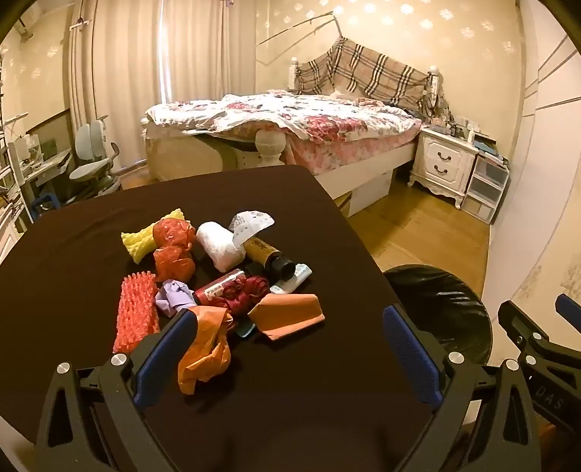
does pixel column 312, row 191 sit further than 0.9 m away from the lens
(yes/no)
no
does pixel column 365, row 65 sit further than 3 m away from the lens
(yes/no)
no
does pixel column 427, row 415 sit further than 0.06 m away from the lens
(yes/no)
yes
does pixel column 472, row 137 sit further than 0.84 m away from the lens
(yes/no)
yes
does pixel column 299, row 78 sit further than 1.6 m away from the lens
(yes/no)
yes
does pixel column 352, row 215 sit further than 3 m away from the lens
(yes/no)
no
